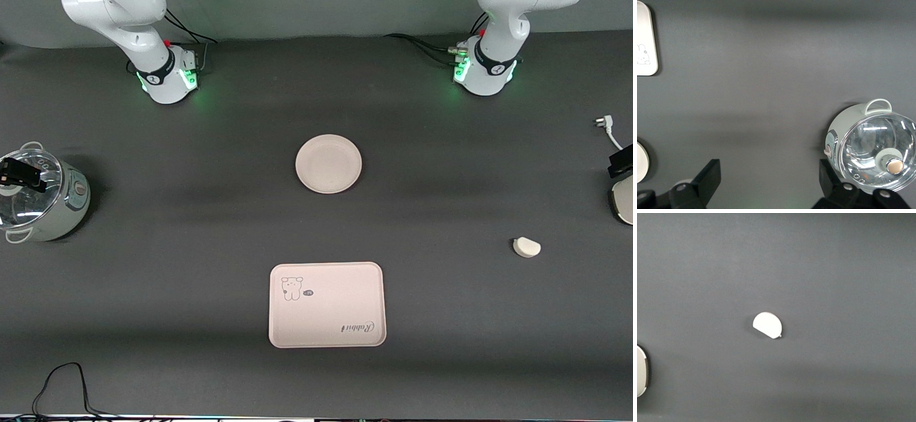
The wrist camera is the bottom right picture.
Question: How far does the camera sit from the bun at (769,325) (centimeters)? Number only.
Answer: 53.7

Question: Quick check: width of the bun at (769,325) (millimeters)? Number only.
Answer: 63

